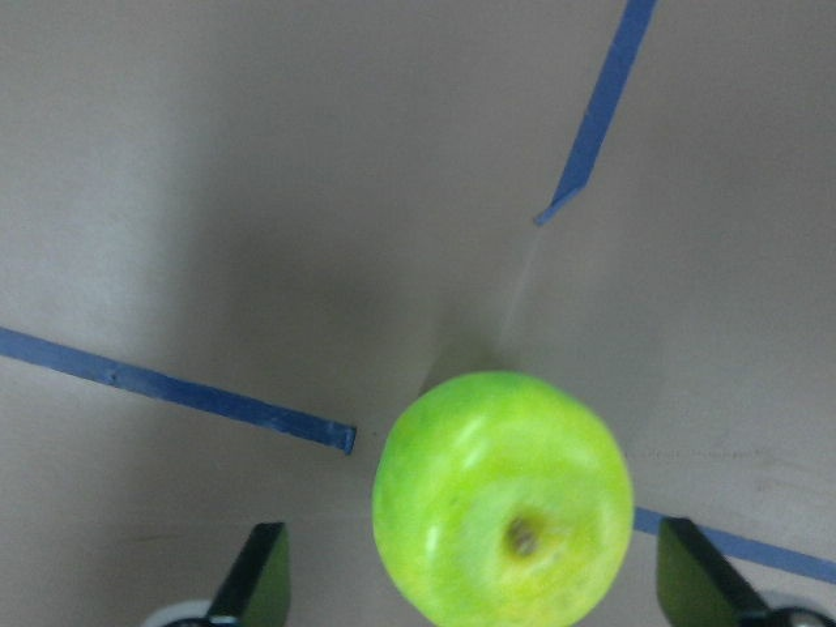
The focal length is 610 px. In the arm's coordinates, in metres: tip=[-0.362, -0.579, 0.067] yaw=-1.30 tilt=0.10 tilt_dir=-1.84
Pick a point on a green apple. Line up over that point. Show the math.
Green apple: pixel (503, 490)
Where the gripper would land: (461, 510)
Gap right in the picture ≈ 0.012 m
Gap up in the picture ≈ 0.004 m
Picture right, in the arm's axes = (cos(yaw), sin(yaw)) = (cos(-1.30), sin(-1.30)) = (0.267, -0.964)
Picture up, in the arm's axes = (-sin(yaw), cos(yaw)) = (0.964, 0.267)
Move = gap right * picture right + gap up * picture up = 0.012 * (0.267, -0.964) + 0.004 * (0.964, 0.267) = (0.007, -0.011) m
Goal = tip + move = (-0.362, -0.579) + (0.007, -0.011) = (-0.355, -0.590) m
Length of the move = sqrt(0.007^2 + (-0.011)^2) = 0.013 m
Lined up already (within 0.02 m)? 0.013 < 0.02, so yes
